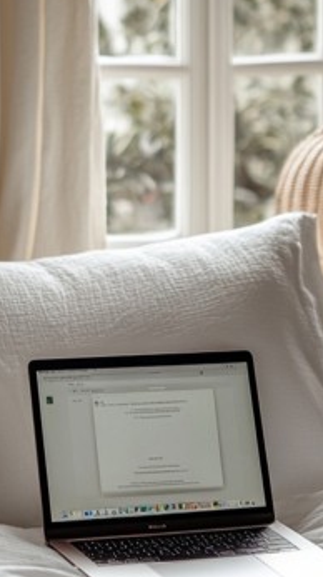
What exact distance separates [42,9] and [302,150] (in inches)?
20.7

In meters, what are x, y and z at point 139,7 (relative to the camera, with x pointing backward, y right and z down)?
(-2.95, -0.04, -0.54)

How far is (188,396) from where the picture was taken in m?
2.05

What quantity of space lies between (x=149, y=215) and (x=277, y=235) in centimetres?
74

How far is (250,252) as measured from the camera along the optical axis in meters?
2.25

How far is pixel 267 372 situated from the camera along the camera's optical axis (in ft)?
7.00

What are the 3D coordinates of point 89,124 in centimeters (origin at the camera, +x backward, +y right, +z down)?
(-260, -12, -28)

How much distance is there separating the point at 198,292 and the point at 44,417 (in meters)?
0.33

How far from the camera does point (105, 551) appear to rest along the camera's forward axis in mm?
1877

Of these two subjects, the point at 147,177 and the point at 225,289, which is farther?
the point at 147,177

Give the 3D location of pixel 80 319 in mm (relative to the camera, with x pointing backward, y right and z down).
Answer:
(-2124, -112, 43)

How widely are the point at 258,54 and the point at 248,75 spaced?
0.06 m

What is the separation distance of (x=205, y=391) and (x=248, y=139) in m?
1.09

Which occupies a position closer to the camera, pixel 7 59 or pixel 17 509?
pixel 17 509

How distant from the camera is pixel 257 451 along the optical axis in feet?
6.68

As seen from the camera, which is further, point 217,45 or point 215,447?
point 217,45

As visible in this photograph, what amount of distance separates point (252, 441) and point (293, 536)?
0.58ft

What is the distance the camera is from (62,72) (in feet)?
8.54

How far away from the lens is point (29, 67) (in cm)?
255

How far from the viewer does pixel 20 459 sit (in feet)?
6.63

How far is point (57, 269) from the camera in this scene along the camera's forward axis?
7.24 feet
